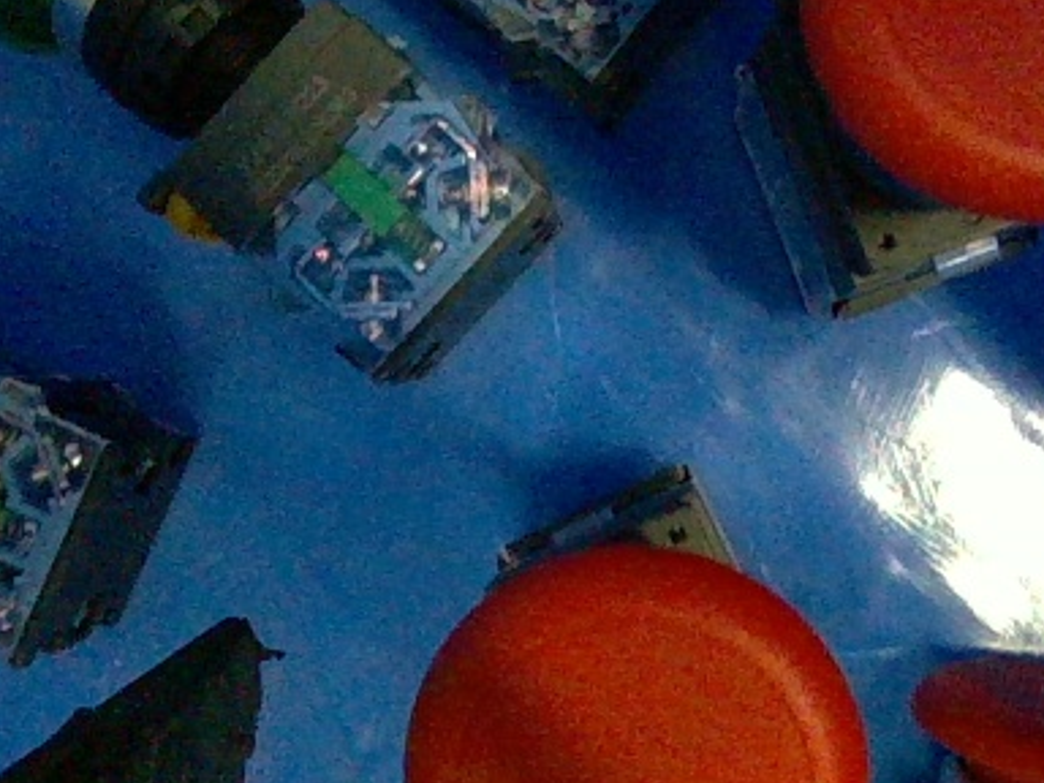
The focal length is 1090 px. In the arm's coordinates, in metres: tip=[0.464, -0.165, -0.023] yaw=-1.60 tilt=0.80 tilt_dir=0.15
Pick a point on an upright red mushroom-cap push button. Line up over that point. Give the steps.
Upright red mushroom-cap push button: pixel (634, 768)
Where the gripper would land: (699, 665)
Gap right in the picture ≈ -0.004 m
Gap up in the picture ≈ -0.009 m
Picture right, in the arm's axes = (cos(yaw), sin(yaw)) = (cos(-1.60), sin(-1.60)) = (-0.029, -1.000)
Picture up, in the arm's axes = (-sin(yaw), cos(yaw)) = (1.000, -0.029)
Move = gap right × picture right + gap up × picture up = -0.004 × (-0.029, -1.000) + (-0.009) × (1.000, -0.029) = (-0.009, 0.004) m
Target = tip + move = (0.464, -0.165) + (-0.009, 0.004) = (0.455, -0.161) m
Distance to move = √((-0.009)² + 0.004²) = 0.010 m
Lined up before moving (within 0.02 m)? 0.010 < 0.02, so yes
